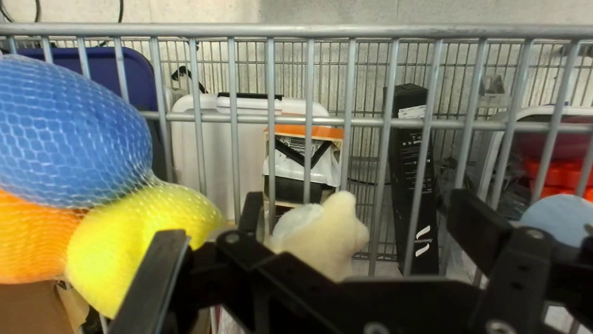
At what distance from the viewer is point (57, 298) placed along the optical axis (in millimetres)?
236

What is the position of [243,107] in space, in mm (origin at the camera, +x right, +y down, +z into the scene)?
(-91, -104, 595)

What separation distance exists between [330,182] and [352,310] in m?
0.48

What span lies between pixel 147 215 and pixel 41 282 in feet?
0.44

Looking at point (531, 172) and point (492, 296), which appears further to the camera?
point (531, 172)

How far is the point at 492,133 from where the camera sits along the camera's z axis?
2.044 feet

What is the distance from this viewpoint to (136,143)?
15.9cm

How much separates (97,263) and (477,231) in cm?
16.5

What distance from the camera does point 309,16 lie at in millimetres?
822

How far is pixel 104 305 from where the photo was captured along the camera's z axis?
161 millimetres

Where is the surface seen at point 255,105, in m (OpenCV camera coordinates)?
(-0.070, -0.106, 0.589)

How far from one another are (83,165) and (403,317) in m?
0.13

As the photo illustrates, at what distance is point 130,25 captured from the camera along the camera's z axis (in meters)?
0.17

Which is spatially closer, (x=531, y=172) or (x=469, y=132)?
(x=469, y=132)

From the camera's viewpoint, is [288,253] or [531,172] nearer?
[288,253]

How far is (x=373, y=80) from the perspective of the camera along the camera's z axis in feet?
2.69

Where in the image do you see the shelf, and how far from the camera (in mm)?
[296,31], 165 mm

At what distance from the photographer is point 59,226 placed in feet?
0.54
